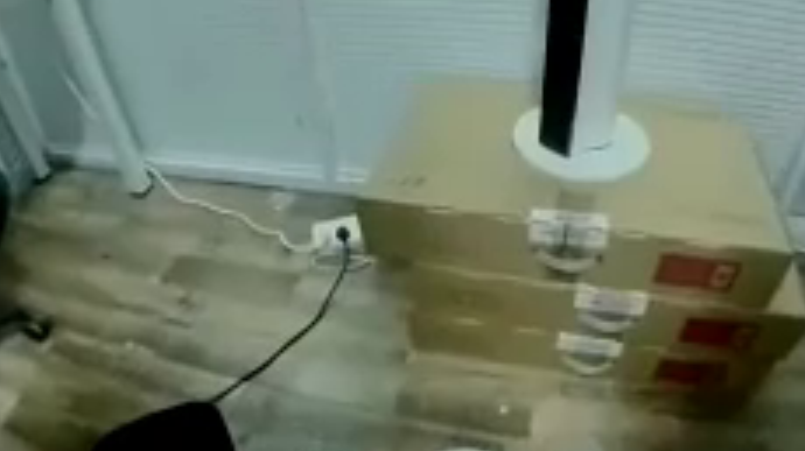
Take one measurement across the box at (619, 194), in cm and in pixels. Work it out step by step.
True size ≈ 69.4 cm
Opposite edges: (378, 162), (780, 216)
Apparent size = sqrt((780 - 378)^2 + (216 - 162)^2) = 406 px
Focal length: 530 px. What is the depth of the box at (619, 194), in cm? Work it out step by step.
Depth = focal length * true size / apparent size = 530 * 69.4 / 406 = 90.6 cm
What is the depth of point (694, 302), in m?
0.823
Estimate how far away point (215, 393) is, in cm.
100.2
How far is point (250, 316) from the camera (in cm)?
115.4
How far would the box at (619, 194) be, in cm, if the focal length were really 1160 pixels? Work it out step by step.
Depth = focal length * true size / apparent size = 1160 * 69.4 / 406 = 198.3 cm
